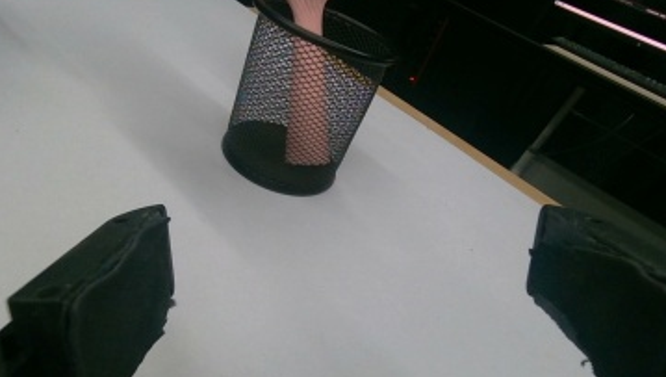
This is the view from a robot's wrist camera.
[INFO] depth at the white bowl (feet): not in view
